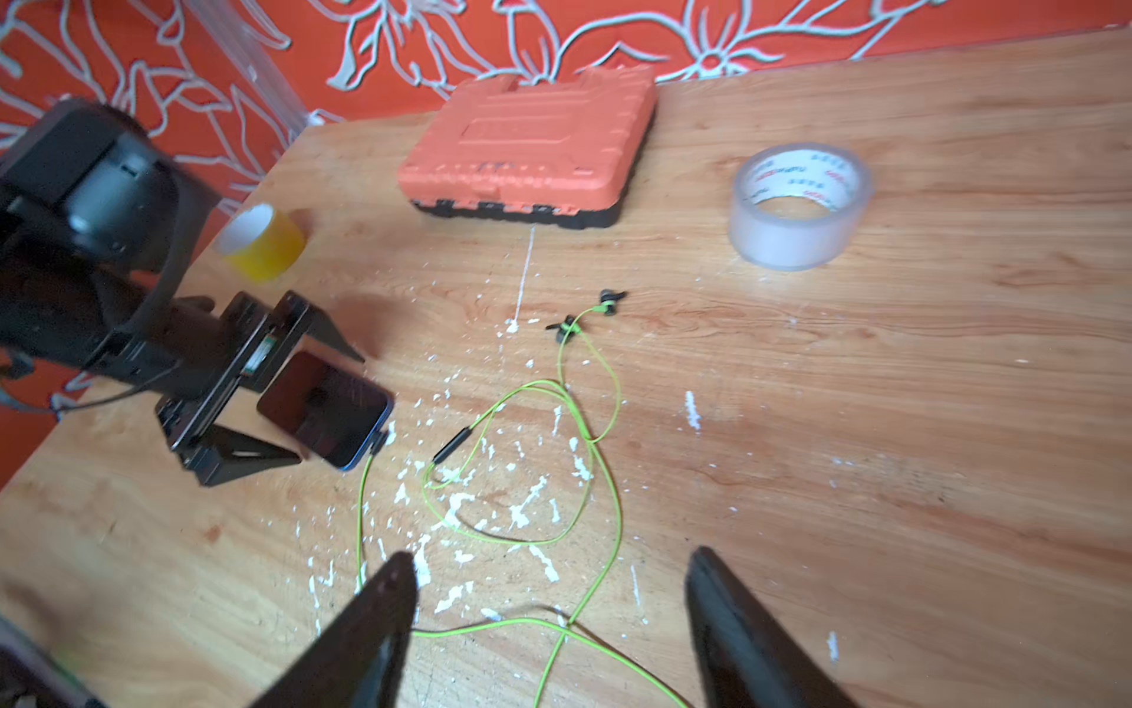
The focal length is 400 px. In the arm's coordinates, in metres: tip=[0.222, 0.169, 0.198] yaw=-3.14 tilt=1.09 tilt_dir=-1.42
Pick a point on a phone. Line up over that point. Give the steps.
Phone: pixel (324, 404)
Where the gripper would land: (640, 615)
Error right in the image ≈ -0.288 m
Error up in the image ≈ 0.164 m
Image right, in the arm's axes = (cos(yaw), sin(yaw)) = (cos(-3.14), sin(-3.14)) = (-1.000, -0.002)
Image up, in the arm's axes = (-sin(yaw), cos(yaw)) = (0.002, -1.000)
Move = error right × image right + error up × image up = -0.288 × (-1.000, -0.002) + 0.164 × (0.002, -1.000) = (0.288, -0.163) m
Goal = tip + move = (0.222, 0.169) + (0.288, -0.163) = (0.510, 0.006) m
Length of the move = √(0.288² + (-0.163)²) = 0.331 m
Lined up before moving (within 0.02 m)? 0.331 ≥ 0.02, so no
